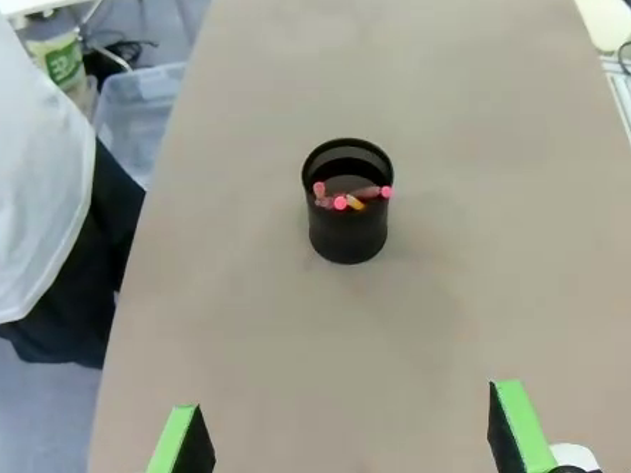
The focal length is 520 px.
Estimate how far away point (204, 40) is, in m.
0.689
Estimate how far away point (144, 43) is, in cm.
220.5
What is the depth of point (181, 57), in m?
2.168
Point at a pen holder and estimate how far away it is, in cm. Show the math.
Location: (348, 232)
Edge pixels: (346, 138), (346, 262)
Apparent size = 262 - 138 = 124 px
True size ~ 12.1 cm
Distance from the camera = focal length * true size / apparent size = 520 * 12.1 / 124 = 50.7 cm
